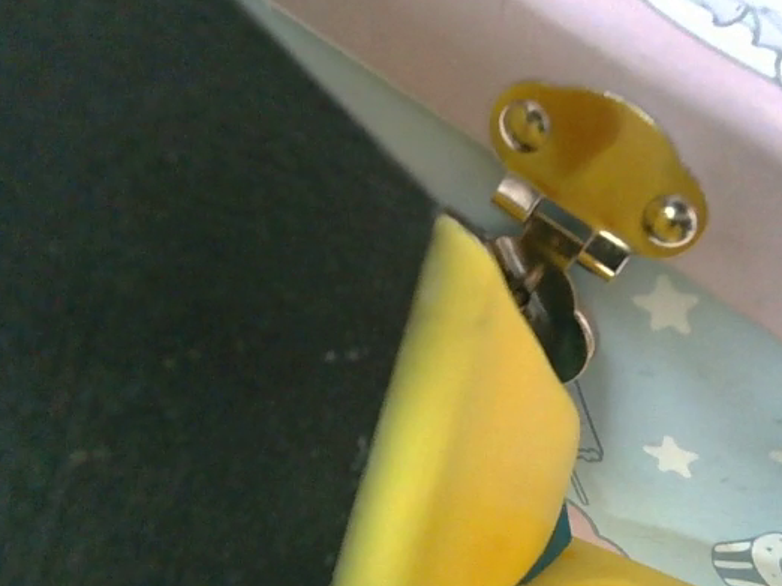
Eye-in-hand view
How far is the gold hasp at x=595, y=165 from the fingertips, broken down into sideways, up-down and forward-back? Round it.
=> Right by 2 cm / up by 6 cm / forward by 0 cm.
